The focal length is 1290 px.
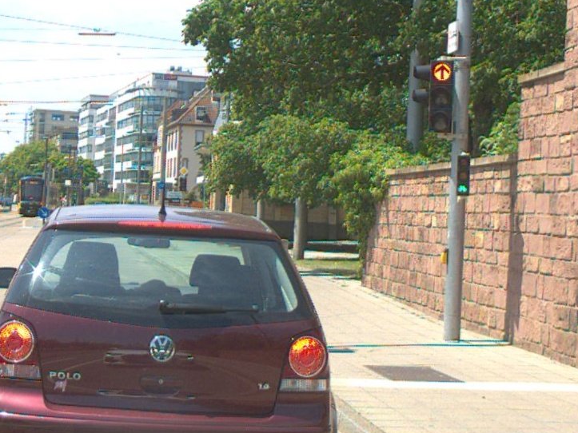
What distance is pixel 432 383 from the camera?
11.3 meters

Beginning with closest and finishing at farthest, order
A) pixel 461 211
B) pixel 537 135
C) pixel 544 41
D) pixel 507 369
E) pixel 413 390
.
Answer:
1. pixel 413 390
2. pixel 507 369
3. pixel 537 135
4. pixel 461 211
5. pixel 544 41

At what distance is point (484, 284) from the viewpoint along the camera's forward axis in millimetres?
16647

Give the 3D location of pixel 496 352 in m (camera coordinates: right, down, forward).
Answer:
(2.18, 1.38, 14.07)

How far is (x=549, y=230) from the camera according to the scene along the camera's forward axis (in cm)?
1420

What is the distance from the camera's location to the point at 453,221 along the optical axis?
15375 mm

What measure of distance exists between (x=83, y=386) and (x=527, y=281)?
10.2 m

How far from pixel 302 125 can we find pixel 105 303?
34.1 m

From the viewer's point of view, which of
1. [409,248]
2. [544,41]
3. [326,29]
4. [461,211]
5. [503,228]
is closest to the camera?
[503,228]

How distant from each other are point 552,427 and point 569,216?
4.87 meters

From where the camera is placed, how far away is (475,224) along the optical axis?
1710 cm

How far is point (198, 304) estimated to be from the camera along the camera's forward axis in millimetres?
5392

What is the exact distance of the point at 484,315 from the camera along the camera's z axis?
1657 cm

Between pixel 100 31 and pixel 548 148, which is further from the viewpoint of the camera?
pixel 100 31

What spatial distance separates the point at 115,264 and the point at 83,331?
17.0 inches

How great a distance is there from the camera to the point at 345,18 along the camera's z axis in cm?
2876

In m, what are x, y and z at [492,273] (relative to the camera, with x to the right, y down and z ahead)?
(2.49, 0.67, 16.30)

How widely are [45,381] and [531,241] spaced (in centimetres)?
1015

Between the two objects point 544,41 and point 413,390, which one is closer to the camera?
point 413,390

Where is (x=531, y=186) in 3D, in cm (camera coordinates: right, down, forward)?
(269, -32, 1482)

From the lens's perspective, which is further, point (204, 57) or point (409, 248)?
point (204, 57)

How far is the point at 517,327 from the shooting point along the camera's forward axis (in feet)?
49.6

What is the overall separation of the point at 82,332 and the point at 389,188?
17.0 meters
